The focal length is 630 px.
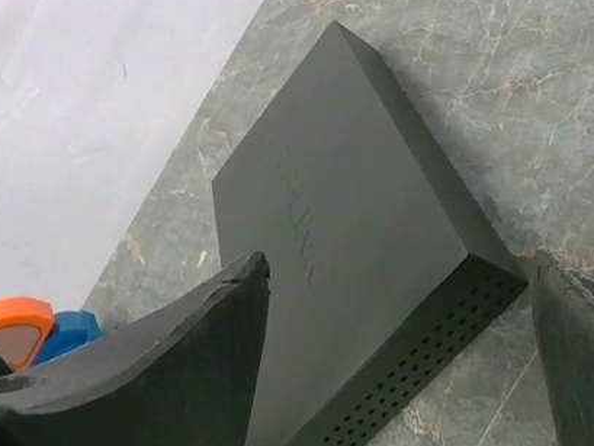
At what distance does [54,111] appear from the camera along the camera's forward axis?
1.683ft

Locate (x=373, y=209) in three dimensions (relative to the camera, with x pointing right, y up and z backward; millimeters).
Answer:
(24, 4, -190)

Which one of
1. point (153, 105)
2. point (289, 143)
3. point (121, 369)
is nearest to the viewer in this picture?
point (121, 369)

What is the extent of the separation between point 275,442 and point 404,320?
57 mm

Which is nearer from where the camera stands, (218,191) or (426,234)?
(426,234)

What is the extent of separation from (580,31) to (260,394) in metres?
0.15

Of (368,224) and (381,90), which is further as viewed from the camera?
(381,90)

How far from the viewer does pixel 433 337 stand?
16.7 cm

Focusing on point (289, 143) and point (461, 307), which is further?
point (289, 143)

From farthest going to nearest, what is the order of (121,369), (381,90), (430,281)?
(381,90), (430,281), (121,369)

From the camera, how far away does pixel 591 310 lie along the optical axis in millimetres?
97

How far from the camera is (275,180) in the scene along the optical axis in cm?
25.3

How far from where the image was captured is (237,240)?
0.26 meters

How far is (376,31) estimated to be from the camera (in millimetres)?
290

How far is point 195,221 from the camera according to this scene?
38.5 centimetres

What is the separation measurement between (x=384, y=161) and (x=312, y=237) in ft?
0.12

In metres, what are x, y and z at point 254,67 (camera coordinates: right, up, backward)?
(-0.025, 0.100, -0.409)

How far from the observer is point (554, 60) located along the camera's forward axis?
0.18 meters

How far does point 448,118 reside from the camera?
21.9cm

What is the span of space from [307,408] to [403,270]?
0.159 feet

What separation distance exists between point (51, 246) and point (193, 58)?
0.19 metres

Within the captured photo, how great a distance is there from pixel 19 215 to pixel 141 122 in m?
0.12

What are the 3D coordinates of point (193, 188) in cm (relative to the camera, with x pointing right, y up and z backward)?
(-6.3, 2.2, -41.2)
